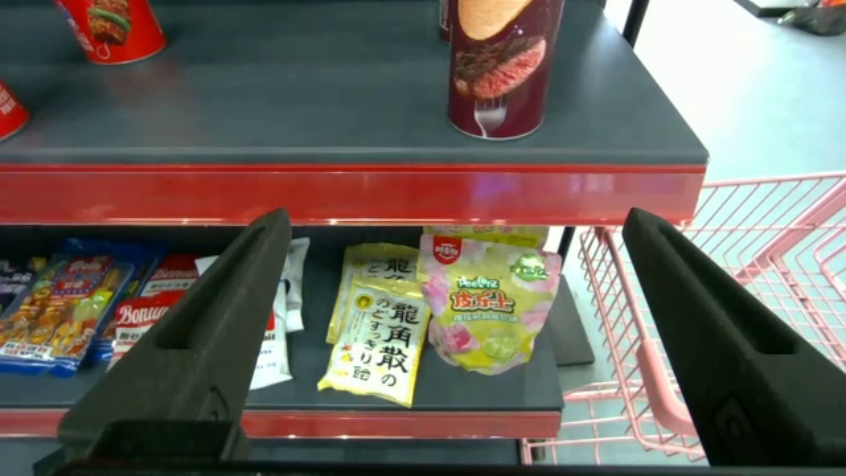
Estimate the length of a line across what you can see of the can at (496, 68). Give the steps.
Physical size ≈ 5.8 cm
Edges: (450, 68), (549, 70)
Apparent size = √((549 - 450)² + (70 - 68)²) = 99 px
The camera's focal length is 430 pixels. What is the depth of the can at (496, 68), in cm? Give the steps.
Distance = focal length · physical size / apparent size = 430 · 5.8 / 99 = 25.2 cm
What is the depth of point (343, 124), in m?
0.29
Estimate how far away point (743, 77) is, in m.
2.37
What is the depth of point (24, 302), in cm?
66.2
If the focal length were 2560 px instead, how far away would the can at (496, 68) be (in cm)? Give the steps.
Distance = focal length · physical size / apparent size = 2560 · 5.8 / 99 = 150.0 cm
